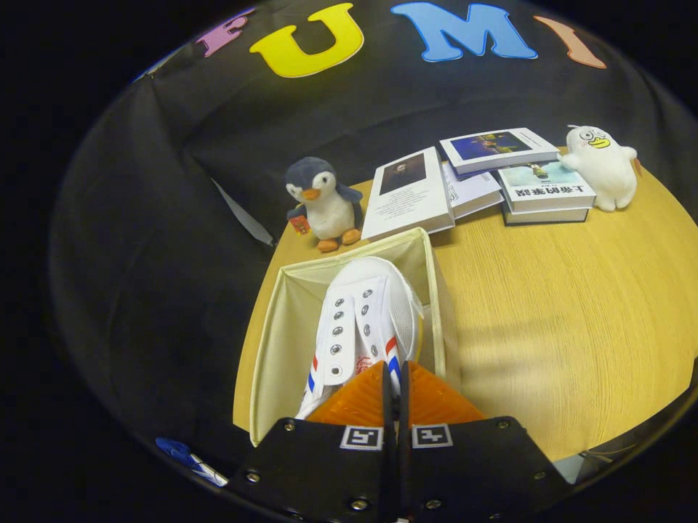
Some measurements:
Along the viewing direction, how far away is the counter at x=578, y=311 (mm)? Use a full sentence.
The distance between the lens and the counter at x=578, y=311 is 210 millimetres.
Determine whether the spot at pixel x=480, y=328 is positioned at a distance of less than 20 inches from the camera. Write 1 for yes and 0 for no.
1
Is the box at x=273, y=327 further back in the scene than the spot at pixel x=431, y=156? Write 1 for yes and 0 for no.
0
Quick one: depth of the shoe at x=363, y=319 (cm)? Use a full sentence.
From where the picture was taken, the shoe at x=363, y=319 is about 15.8 centimetres away.
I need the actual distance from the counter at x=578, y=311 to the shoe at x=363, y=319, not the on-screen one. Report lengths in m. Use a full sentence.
Between the counter at x=578, y=311 and the shoe at x=363, y=319, the distance is 0.311 metres.
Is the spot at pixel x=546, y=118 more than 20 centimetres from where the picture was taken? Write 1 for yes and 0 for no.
1
